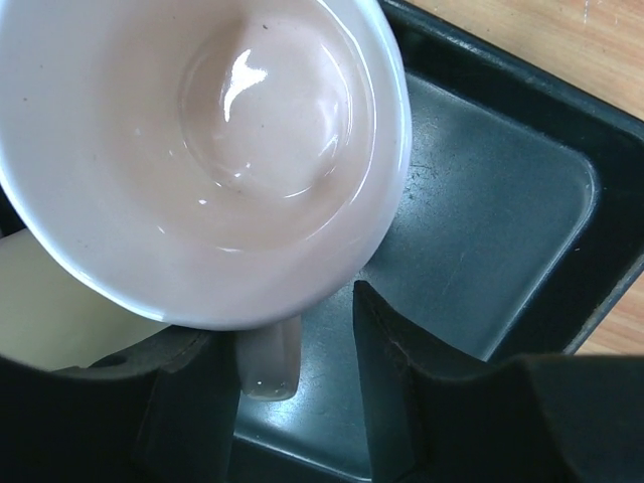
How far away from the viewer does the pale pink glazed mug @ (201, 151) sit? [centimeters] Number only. 13.4
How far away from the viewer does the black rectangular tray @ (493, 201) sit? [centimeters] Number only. 16.7
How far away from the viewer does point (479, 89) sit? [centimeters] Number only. 14.5
